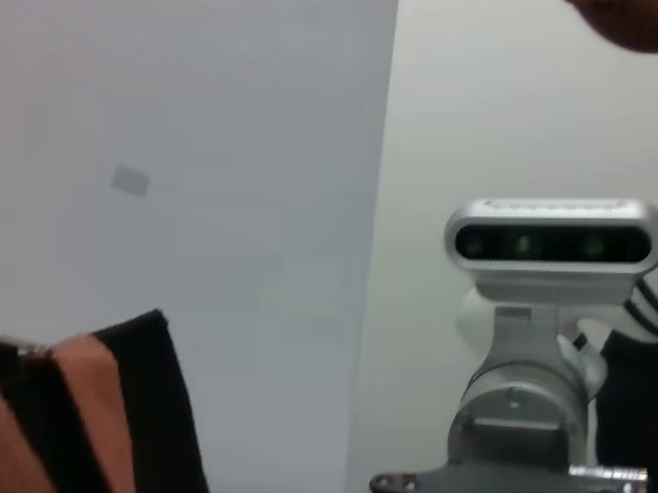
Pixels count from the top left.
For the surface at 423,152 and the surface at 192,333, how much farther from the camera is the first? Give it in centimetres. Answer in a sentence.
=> Depth difference is 89.0 centimetres.
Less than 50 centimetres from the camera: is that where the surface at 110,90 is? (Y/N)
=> N.
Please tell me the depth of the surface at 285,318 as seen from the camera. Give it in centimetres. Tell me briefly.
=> Roughly 84.5 centimetres.
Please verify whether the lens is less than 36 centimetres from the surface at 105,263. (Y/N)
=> N.
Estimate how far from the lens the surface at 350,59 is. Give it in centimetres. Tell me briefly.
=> 84.0 centimetres from the camera.
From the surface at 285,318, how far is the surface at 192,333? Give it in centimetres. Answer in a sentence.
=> They're about 8.0 centimetres apart.
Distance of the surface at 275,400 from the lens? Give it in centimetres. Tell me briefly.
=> Depth: 84.6 centimetres.
